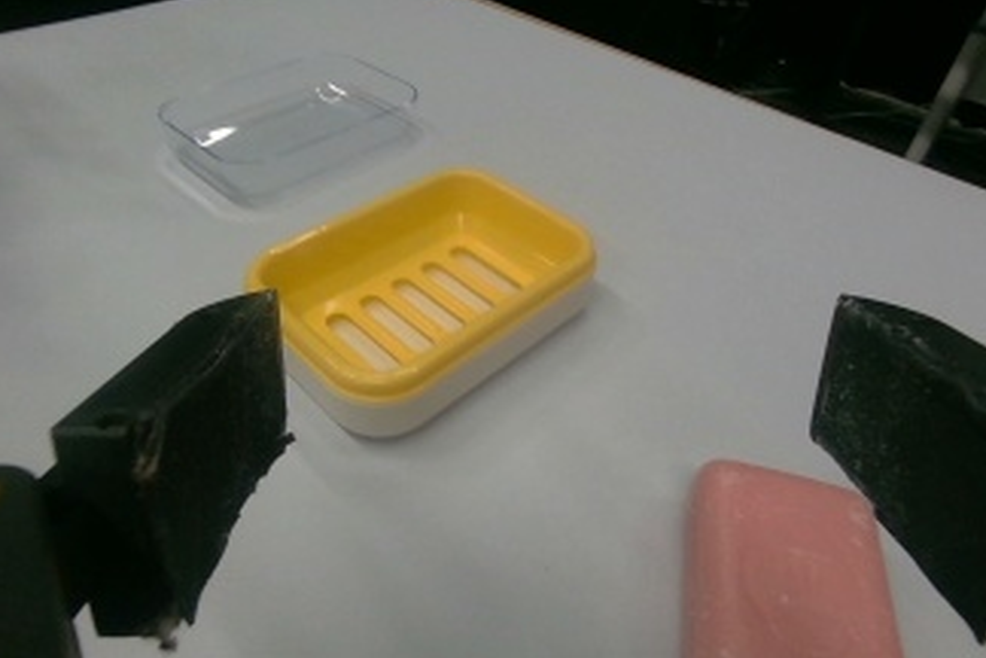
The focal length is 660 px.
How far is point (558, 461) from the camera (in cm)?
24.1
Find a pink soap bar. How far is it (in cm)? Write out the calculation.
Position in the image: (786, 571)
Edge pixels: (689, 562), (881, 562)
Size in the image = 881 - 689 = 192 px
Actual size ≈ 5.3 cm
Depth = focal length × actual size / size in the image = 660 × 5.3 / 192 = 18.2 cm
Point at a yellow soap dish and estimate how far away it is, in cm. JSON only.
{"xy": [442, 275], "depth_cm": 29.9}
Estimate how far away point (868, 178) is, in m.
0.404
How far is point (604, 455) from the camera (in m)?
0.243
